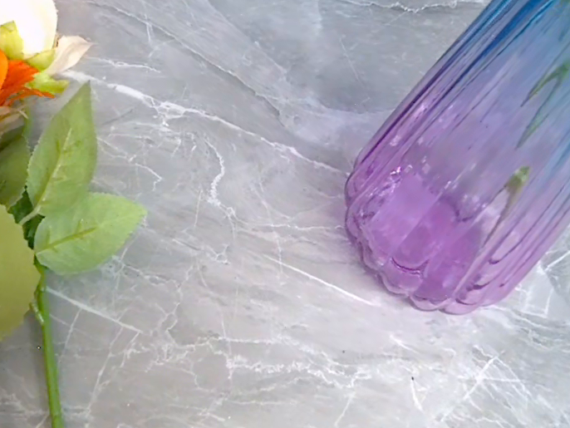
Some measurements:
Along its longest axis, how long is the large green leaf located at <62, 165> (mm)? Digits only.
59

